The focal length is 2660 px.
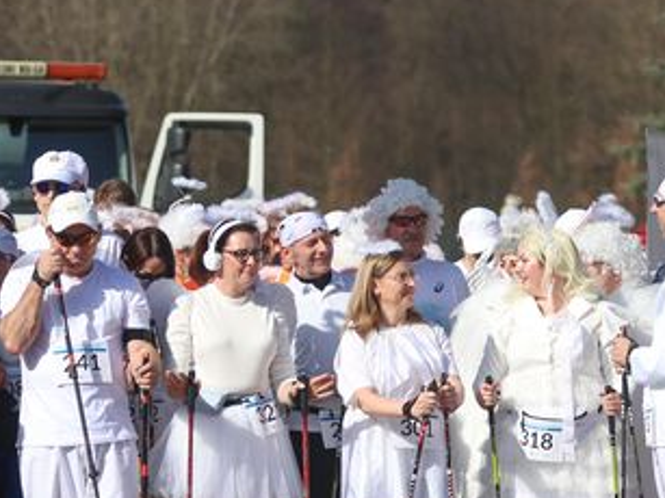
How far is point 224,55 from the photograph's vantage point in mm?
55344

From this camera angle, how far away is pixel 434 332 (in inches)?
435

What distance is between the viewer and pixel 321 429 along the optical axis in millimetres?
11718

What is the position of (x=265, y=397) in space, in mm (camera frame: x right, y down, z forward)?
(-279, 617, 11062)

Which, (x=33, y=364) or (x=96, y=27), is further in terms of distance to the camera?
(x=96, y=27)

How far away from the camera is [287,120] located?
198 ft

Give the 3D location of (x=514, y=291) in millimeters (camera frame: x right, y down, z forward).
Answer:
(773, 180, 11349)

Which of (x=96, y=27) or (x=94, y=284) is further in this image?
(x=96, y=27)

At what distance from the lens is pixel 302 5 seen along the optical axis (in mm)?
66587

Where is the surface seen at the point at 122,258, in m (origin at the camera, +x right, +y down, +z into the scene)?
(-0.95, 0.04, 11.99)

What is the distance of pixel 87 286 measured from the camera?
36.0 ft

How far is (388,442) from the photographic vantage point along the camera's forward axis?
1098 centimetres

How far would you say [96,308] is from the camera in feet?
35.8

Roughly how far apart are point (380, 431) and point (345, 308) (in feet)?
3.09

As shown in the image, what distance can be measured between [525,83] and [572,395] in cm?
5898

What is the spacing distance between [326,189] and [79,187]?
4787cm

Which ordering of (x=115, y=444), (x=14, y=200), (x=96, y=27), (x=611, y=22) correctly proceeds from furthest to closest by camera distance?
1. (x=611, y=22)
2. (x=96, y=27)
3. (x=14, y=200)
4. (x=115, y=444)

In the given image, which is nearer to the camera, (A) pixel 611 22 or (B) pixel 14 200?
(B) pixel 14 200

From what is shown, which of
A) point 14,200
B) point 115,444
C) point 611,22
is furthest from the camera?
point 611,22

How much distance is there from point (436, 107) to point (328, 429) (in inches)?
2320

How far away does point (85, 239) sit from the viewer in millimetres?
10846

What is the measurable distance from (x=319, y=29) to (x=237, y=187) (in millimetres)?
24516

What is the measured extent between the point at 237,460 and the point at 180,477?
0.90ft
